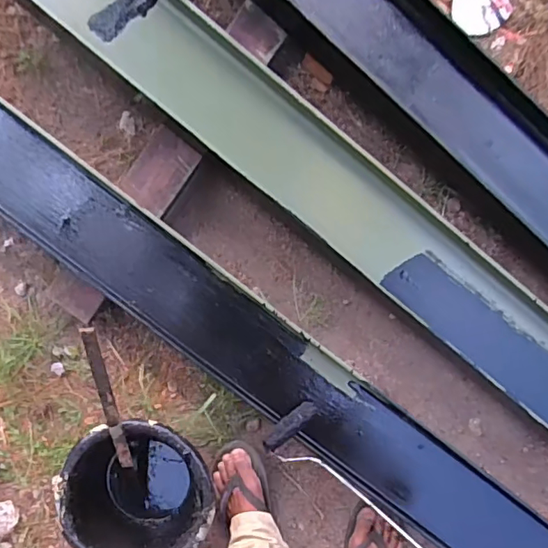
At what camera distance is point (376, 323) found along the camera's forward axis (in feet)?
3.179

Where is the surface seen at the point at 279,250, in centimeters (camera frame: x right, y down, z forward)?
(0.8, -2.6, 98.6)

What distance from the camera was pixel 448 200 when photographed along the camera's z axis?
3.268ft

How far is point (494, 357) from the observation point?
92.0 cm

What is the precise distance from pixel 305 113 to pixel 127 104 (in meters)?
0.350

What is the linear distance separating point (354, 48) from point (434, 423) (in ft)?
2.155

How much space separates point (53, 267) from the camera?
38.14 inches

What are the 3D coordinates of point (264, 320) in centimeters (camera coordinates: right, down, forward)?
(-1.8, 9.0, 87.9)

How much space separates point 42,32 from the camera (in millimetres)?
1052

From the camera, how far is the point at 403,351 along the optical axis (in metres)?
0.965

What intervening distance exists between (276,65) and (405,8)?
0.721 feet

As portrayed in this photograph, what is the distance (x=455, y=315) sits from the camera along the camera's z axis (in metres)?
0.918

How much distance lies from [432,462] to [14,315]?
796 millimetres

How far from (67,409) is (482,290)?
771 mm

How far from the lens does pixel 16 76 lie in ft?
3.414

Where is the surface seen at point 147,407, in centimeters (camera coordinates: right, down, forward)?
(-23.6, 25.7, 93.3)

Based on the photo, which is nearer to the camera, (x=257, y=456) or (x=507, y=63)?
(x=257, y=456)

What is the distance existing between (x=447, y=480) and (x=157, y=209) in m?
0.681

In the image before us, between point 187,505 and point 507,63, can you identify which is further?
point 507,63

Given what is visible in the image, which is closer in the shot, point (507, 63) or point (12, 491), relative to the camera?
point (12, 491)

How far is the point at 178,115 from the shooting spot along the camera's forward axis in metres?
0.896
